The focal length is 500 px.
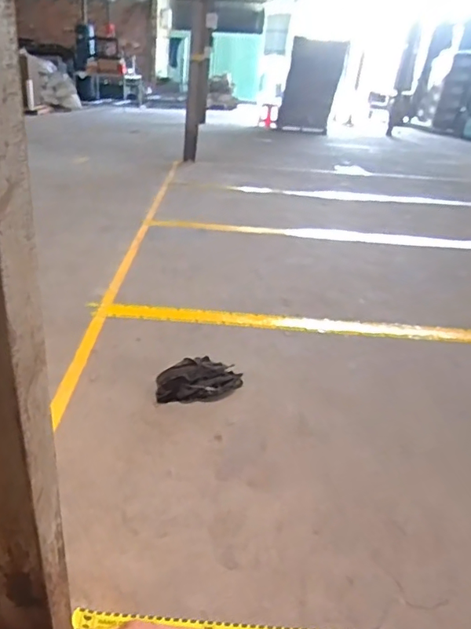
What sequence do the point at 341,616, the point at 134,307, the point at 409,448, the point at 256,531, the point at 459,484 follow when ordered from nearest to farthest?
the point at 341,616 < the point at 256,531 < the point at 459,484 < the point at 409,448 < the point at 134,307

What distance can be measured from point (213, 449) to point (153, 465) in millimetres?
170

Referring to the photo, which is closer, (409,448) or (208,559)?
(208,559)

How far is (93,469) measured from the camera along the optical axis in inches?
47.18

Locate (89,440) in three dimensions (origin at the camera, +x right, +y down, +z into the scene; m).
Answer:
(-0.397, 0.347, 1.288)

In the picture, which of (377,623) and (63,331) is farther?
(63,331)

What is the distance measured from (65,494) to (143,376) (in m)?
0.57

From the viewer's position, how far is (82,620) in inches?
31.75

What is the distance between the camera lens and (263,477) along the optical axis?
1.24 m

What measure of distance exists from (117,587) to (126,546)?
10.6 centimetres

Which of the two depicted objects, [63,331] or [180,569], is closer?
[180,569]

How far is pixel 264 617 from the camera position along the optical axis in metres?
0.90

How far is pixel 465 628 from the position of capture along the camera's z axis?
0.99 meters

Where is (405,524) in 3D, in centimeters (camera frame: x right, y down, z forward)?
(40.5, 51.6, 120.4)

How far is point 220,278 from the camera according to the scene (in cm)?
254.0

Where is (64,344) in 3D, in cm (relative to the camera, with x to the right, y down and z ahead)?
(-64.7, 12.1, 183.1)

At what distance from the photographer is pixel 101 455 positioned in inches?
49.19

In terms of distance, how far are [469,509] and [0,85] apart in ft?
4.44

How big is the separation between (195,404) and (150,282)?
1.05 m

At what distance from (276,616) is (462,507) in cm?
63.4

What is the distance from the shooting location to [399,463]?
1443 mm

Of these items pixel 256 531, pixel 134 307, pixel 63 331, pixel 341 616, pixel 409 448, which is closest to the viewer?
pixel 341 616

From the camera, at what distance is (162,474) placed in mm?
1226
